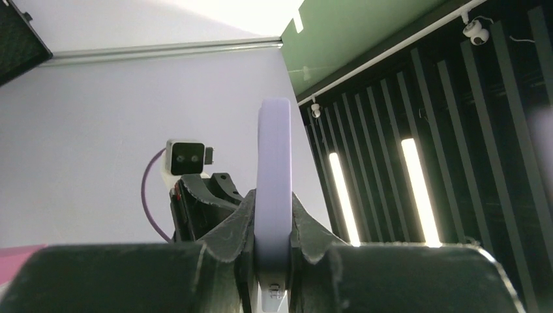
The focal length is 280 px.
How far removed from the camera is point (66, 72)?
0.775 meters

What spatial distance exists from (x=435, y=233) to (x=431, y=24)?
1384 millimetres

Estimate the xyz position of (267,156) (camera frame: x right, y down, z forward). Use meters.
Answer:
(-0.004, -0.001, 0.105)

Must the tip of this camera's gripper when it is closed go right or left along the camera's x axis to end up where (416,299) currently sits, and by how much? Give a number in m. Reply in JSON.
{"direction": "right", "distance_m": 0.017}

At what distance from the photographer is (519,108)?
139.7 centimetres

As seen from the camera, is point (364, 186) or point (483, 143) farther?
point (364, 186)

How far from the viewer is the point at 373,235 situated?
261.5 cm

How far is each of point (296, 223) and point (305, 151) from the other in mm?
942

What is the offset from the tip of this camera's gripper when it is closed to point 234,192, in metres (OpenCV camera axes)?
(-0.044, 0.016, 0.151)

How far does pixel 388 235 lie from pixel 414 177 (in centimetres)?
66.7

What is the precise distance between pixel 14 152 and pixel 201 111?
1.617ft

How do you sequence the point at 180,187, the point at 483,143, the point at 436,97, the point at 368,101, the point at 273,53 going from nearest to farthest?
the point at 180,187 < the point at 273,53 < the point at 483,143 < the point at 436,97 < the point at 368,101

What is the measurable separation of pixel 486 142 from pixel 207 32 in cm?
158.0

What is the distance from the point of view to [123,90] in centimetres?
82.7

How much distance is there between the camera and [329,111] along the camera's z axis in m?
2.774

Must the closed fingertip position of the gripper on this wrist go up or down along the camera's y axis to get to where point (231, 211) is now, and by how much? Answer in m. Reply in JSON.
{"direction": "down", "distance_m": 0.026}

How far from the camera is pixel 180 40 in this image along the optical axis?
2.864 ft

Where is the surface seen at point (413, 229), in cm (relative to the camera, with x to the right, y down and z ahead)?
(107.3, 55.3, 221.1)

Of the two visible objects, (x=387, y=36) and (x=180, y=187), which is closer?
(x=180, y=187)

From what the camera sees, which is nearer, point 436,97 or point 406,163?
point 436,97

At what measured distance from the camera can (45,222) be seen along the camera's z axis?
72.4 cm

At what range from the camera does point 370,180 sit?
2.492 meters

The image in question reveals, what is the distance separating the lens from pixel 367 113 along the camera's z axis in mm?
2340

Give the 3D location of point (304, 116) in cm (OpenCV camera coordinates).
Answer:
(29.6, -47.2, 307.9)

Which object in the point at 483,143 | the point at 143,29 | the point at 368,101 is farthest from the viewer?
the point at 368,101

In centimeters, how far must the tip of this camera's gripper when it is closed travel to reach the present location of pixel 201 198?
14.1

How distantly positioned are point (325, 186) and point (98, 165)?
2.502 m
